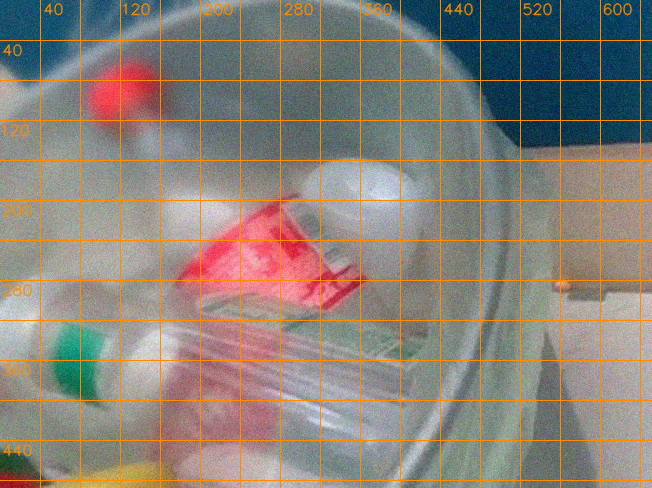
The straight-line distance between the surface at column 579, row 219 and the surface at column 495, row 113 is 99 millimeters.
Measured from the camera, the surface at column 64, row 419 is 290 millimeters away.
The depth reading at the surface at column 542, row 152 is 413 millimeters.
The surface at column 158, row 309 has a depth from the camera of 278 millimeters.
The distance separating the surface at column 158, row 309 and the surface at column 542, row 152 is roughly 227 millimeters.
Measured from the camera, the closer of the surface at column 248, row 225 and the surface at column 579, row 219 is the surface at column 248, row 225.
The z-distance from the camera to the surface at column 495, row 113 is 397 millimeters.
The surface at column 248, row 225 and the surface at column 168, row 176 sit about 43 millimeters from each other.
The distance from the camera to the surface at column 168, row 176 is 316 millimeters.
